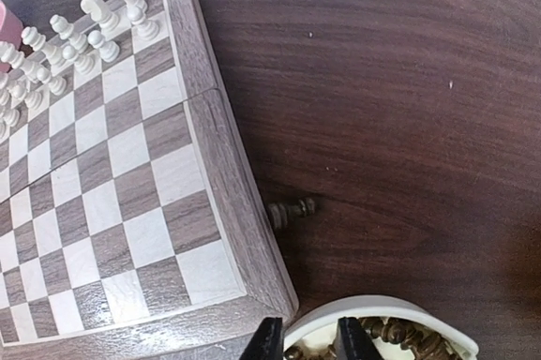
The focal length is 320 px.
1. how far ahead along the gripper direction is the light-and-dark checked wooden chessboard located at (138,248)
About 70 millimeters along the axis.
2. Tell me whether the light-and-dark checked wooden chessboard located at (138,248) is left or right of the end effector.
Going by the photo, left.
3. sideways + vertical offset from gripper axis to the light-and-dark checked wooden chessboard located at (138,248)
Shift 101 millimeters left and 28 millimeters down.
